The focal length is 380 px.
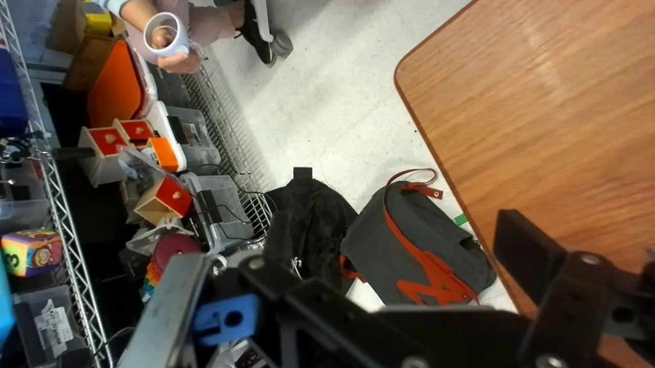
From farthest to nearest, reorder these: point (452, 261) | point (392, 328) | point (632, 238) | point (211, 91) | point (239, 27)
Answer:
point (211, 91), point (239, 27), point (452, 261), point (632, 238), point (392, 328)

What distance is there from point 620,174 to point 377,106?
3.100 ft

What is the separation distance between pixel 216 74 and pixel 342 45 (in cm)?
64.3

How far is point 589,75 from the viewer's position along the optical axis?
0.20m

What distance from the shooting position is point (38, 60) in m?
1.60

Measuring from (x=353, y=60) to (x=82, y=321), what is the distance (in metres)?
0.96

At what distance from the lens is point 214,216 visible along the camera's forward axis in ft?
3.90

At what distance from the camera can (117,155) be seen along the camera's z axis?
1.20m

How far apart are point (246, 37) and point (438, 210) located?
0.89m

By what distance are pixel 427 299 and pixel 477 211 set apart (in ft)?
2.69

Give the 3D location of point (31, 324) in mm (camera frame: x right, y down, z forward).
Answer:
(-598, 284, 762)

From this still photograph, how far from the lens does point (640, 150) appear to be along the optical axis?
19.1 cm

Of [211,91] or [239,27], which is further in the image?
[211,91]

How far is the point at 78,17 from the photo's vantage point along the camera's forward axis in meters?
1.38

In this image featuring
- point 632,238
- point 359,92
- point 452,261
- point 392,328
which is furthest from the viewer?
point 359,92

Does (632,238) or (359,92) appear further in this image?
(359,92)

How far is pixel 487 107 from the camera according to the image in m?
0.23

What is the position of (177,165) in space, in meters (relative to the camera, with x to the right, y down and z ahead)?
(-0.487, -0.062, 1.226)

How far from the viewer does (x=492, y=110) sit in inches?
9.12

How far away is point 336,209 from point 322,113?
321 mm

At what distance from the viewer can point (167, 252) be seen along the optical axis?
3.672ft

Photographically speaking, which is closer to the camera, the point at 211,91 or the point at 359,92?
the point at 359,92

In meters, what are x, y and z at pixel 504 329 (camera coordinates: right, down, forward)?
(0.042, 0.034, 0.089)
